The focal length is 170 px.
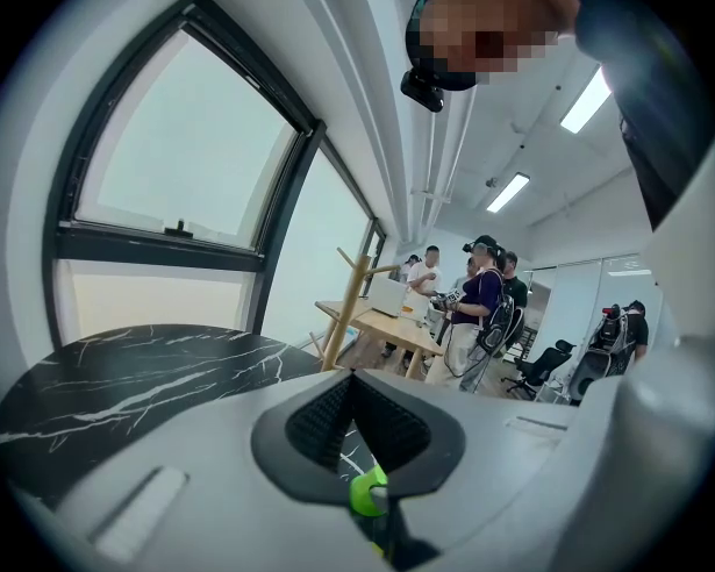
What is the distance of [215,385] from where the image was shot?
27.1 cm

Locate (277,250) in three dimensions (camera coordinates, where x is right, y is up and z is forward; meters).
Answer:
(-0.438, 0.195, 0.894)

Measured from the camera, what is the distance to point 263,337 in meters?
0.522

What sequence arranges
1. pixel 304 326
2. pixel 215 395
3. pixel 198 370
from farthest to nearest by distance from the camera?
pixel 304 326
pixel 198 370
pixel 215 395

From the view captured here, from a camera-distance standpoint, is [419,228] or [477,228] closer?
[419,228]

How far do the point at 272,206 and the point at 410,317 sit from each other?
1.393 m

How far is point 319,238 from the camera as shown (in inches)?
56.22

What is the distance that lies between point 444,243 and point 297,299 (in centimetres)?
375.9

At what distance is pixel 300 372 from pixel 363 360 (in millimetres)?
1833

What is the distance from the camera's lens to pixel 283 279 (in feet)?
3.823

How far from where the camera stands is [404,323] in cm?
128.6

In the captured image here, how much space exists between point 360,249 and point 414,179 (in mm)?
1238

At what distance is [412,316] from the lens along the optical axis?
5.404 feet

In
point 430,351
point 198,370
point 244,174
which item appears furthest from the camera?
point 430,351

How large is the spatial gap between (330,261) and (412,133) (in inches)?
51.90

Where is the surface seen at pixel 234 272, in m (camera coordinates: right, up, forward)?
(-0.623, 0.067, 0.773)

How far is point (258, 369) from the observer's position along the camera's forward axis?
1.243 feet

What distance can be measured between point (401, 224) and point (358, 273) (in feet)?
9.482

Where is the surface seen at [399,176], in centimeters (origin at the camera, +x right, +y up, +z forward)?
(42.8, 111.0, 157.8)

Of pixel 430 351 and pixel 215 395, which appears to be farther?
pixel 430 351

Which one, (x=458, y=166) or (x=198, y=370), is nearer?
(x=198, y=370)

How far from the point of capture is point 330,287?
2.014 meters

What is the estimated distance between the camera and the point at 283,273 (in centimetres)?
114.6
